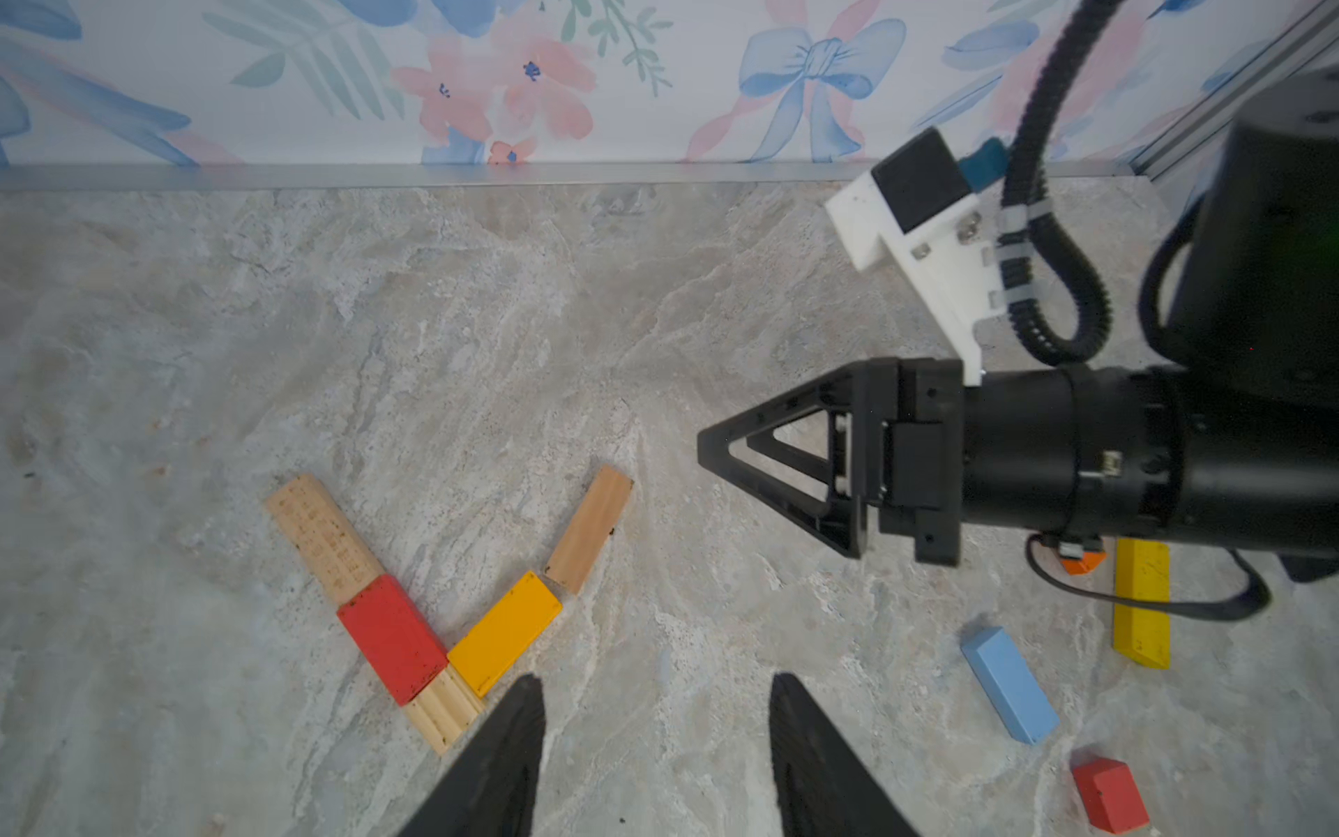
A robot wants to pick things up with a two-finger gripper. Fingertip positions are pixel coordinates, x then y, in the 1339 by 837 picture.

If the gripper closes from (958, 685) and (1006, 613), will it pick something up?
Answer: No

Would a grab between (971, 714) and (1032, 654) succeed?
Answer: No

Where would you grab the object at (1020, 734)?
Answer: [[988, 735], [1045, 684]]

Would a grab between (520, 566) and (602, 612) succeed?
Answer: No

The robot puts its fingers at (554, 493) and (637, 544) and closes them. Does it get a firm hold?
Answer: Yes

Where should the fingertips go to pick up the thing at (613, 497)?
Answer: [[560, 509], [621, 547]]

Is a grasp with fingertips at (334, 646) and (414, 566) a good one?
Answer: Yes

